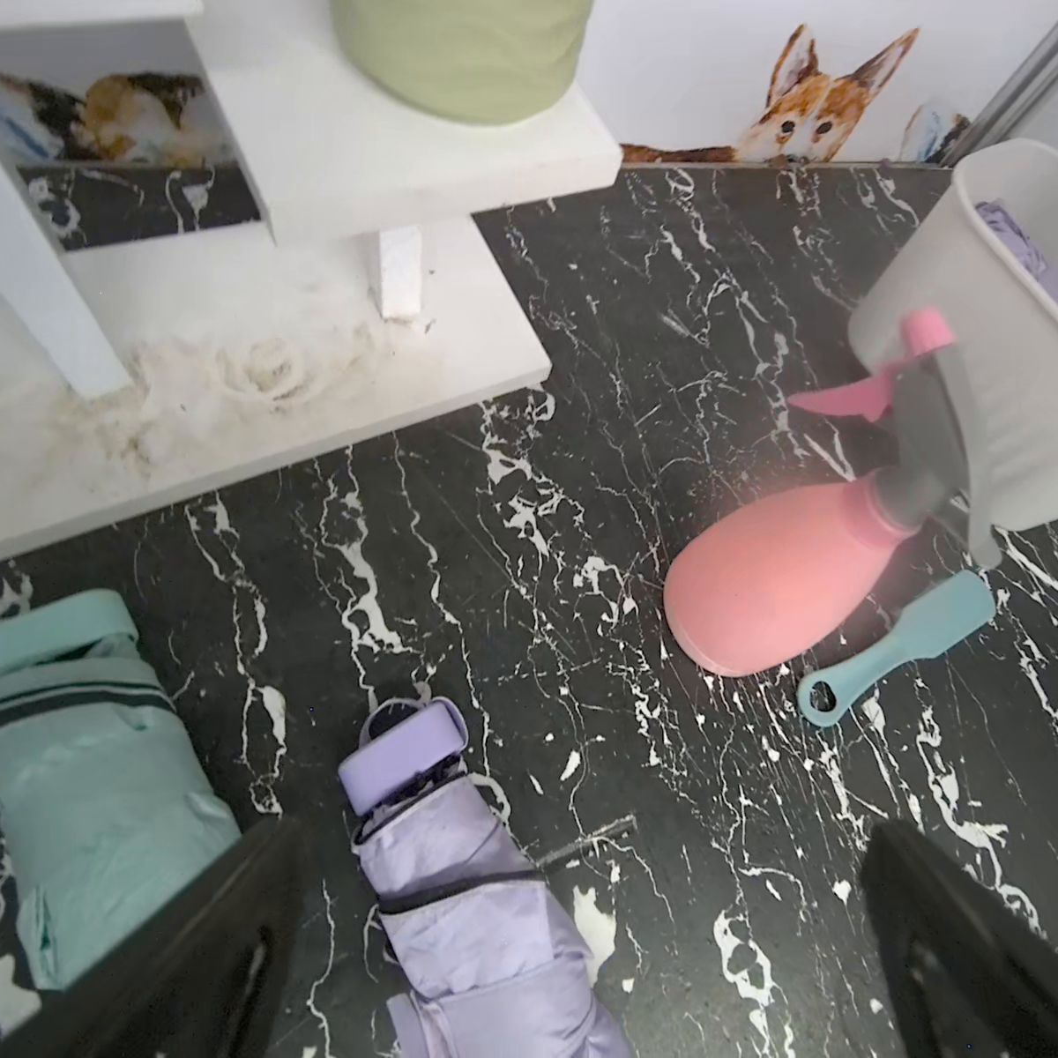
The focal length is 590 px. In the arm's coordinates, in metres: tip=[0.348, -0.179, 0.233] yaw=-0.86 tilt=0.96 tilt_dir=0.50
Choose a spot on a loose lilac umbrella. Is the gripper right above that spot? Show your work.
Loose lilac umbrella: at (475, 915)
Where the gripper would land: (469, 837)
Gap right in the image ≈ 0.003 m
Gap up in the image ≈ -0.025 m
Image right, in the arm's axes = (cos(yaw), sin(yaw)) = (cos(-0.86), sin(-0.86)) = (0.652, -0.758)
Image up, in the arm's axes = (-sin(yaw), cos(yaw)) = (0.758, 0.652)
Move = gap right × image right + gap up × image up = 0.003 × (0.652, -0.758) + (-0.025) × (0.758, 0.652) = (-0.017, -0.019) m
Target = tip + move = (0.348, -0.179) + (-0.017, -0.019) = (0.331, -0.198) m
Distance to move = √((-0.017)² + (-0.019)²) = 0.025 m
Lined up (within 0.02 m)? 0.025 ≥ 0.02, so no
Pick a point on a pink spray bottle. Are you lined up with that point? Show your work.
Pink spray bottle: at (776, 568)
Where the gripper would land: (469, 837)
Gap right in the image ≈ 0.126 m
Gap up in the image ≈ 0.104 m
Image right, in the arm's axes = (cos(yaw), sin(yaw)) = (cos(-0.86), sin(-0.86)) = (0.652, -0.758)
Image up, in the arm's axes = (-sin(yaw), cos(yaw)) = (0.758, 0.652)
Move = gap right × image right + gap up × image up = 0.126 × (0.652, -0.758) + 0.104 × (0.758, 0.652) = (0.161, -0.028) m
Target = tip + move = (0.348, -0.179) + (0.161, -0.028) = (0.509, -0.207) m
Distance to move = √(0.161² + (-0.028)²) = 0.163 m
Lined up (within 0.02 m)? 0.163 ≥ 0.02, so no
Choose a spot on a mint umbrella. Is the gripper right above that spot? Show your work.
Mint umbrella: at (70, 759)
Where the gripper would land: (469, 837)
Gap right in the image ≈ -0.147 m
Gap up in the image ≈ 0.025 m
Image right, in the arm's axes = (cos(yaw), sin(yaw)) = (cos(-0.86), sin(-0.86)) = (0.652, -0.758)
Image up, in the arm's axes = (-sin(yaw), cos(yaw)) = (0.758, 0.652)
Move = gap right × image right + gap up × image up = -0.147 × (0.652, -0.758) + 0.025 × (0.758, 0.652) = (-0.077, 0.128) m
Target = tip + move = (0.348, -0.179) + (-0.077, 0.128) = (0.271, -0.051) m
Distance to move = √((-0.077)² + 0.128²) = 0.149 m
Lined up (within 0.02 m)? 0.149 ≥ 0.02, so no
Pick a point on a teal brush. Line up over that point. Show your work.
Teal brush: at (905, 642)
Where the gripper would land: (469, 837)
Gap right in the image ≈ 0.272 m
Gap up in the image ≈ 0.103 m
Image right, in the arm's axes = (cos(yaw), sin(yaw)) = (cos(-0.86), sin(-0.86)) = (0.652, -0.758)
Image up, in the arm's axes = (-sin(yaw), cos(yaw)) = (0.758, 0.652)
Move = gap right × image right + gap up × image up = 0.272 × (0.652, -0.758) + 0.103 × (0.758, 0.652) = (0.255, -0.139) m
Target = tip + move = (0.348, -0.179) + (0.255, -0.139) = (0.603, -0.318) m
Distance to move = √(0.255² + (-0.139)²) = 0.290 m
Lined up before the move (within 0.02 m)? 0.290 ≥ 0.02, so no
